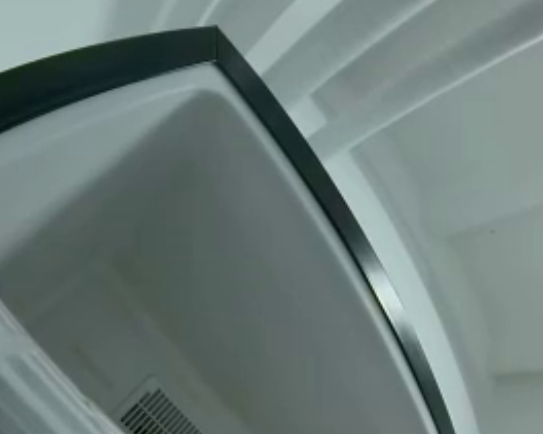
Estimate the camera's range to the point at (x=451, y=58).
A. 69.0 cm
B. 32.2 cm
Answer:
A
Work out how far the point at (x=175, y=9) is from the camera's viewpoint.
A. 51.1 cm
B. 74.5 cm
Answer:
B
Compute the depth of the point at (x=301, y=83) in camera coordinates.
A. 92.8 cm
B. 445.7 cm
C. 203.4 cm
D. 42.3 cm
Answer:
A
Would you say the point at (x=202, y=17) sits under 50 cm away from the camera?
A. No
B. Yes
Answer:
A
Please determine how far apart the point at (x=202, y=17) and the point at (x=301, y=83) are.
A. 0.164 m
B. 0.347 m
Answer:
B
